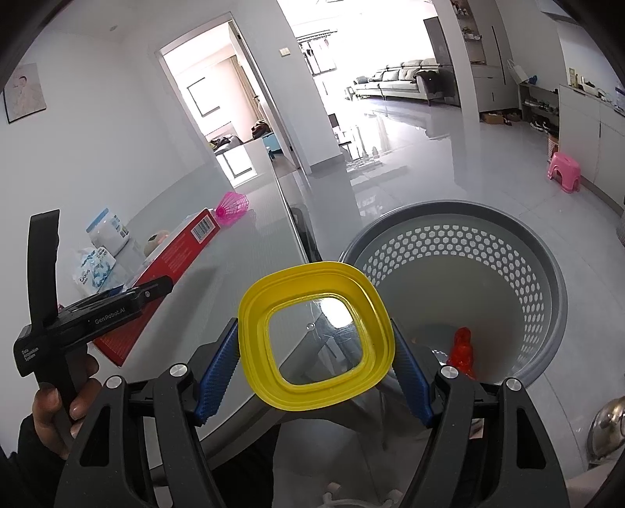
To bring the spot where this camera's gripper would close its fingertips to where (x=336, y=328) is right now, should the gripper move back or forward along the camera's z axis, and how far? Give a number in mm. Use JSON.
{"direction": "forward", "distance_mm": 76}

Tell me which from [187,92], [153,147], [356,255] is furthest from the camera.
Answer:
[187,92]

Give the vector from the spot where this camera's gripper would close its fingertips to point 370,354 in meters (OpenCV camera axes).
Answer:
(0.025, 0.004, -0.026)

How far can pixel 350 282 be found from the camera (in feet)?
0.41

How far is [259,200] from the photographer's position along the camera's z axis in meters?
0.43

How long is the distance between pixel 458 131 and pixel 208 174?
2.82 m

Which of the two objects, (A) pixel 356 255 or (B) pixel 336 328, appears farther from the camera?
(A) pixel 356 255

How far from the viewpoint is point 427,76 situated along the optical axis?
2810 mm

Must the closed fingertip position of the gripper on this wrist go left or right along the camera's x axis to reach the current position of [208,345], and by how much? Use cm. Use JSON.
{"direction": "left", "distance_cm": 4.6}

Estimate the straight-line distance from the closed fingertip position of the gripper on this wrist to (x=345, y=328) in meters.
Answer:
0.08

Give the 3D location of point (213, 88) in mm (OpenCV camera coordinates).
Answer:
(-2491, -4407, 4361)

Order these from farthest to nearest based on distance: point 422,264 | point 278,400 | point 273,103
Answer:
1. point 273,103
2. point 422,264
3. point 278,400

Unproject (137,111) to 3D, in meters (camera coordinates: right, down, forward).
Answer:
(-1.536, -1.351, 1.329)

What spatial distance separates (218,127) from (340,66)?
3.63 metres

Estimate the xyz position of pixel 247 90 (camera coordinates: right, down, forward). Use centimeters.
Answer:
(-162.2, -433.6, 457.1)

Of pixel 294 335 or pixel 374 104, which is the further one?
pixel 374 104

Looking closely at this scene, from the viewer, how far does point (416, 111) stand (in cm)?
314.9

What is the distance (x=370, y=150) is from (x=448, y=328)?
246.9cm

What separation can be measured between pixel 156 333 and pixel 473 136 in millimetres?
3066

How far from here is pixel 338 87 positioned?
5.19m

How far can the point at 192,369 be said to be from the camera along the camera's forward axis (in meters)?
0.08

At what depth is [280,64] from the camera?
5.238 ft

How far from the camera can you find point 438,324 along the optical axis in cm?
39.0

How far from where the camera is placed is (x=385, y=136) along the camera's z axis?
2601 mm

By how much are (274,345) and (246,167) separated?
61.6cm

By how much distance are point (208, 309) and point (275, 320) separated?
10.0 centimetres

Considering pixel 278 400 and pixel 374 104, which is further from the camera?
pixel 374 104
